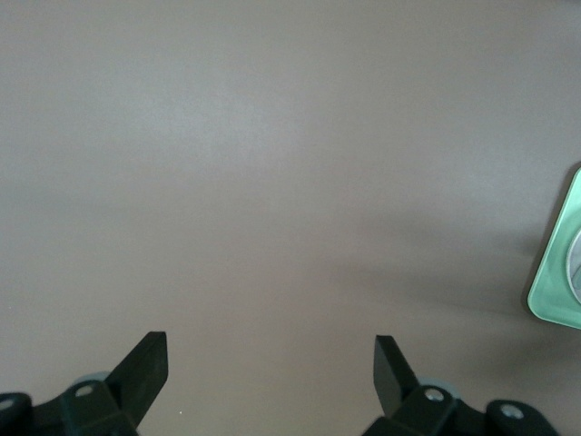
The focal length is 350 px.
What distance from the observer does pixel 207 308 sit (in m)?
0.620

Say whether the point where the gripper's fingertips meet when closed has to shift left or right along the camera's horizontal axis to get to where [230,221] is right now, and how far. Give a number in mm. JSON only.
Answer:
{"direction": "left", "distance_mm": 96}

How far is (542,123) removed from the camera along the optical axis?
1.766ft

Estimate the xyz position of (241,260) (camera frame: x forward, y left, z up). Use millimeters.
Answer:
(602, 88, -65)

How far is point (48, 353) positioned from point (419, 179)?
739 mm

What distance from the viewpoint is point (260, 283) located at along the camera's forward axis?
1.990ft

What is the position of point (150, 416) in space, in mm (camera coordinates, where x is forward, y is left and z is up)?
(660, 271, -368)

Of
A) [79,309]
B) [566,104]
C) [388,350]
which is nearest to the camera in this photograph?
[388,350]

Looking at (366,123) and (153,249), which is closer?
(366,123)

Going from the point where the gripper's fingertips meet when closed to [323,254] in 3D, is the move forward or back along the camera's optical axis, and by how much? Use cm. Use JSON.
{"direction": "forward", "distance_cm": 42.7}

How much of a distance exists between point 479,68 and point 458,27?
0.226 feet

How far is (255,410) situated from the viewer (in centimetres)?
64.3

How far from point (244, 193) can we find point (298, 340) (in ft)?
0.890

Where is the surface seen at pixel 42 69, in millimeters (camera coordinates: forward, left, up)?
(576, 415, 252)

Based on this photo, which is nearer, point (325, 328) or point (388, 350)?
point (388, 350)

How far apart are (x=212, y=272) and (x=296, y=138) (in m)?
0.269

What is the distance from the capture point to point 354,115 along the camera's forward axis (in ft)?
1.821

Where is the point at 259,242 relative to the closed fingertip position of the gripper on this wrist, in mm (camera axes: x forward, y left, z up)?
(432, 47, 27)

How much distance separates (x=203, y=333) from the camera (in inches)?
24.71

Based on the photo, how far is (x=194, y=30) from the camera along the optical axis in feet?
1.810

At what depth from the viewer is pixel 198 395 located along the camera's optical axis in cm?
64.6

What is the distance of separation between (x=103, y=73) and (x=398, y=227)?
1.789 ft

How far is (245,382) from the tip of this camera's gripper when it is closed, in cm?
53.0

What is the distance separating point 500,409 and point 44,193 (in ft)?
2.350

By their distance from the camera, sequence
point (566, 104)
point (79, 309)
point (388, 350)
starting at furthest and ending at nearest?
1. point (79, 309)
2. point (566, 104)
3. point (388, 350)

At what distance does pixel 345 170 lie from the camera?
56.9 centimetres
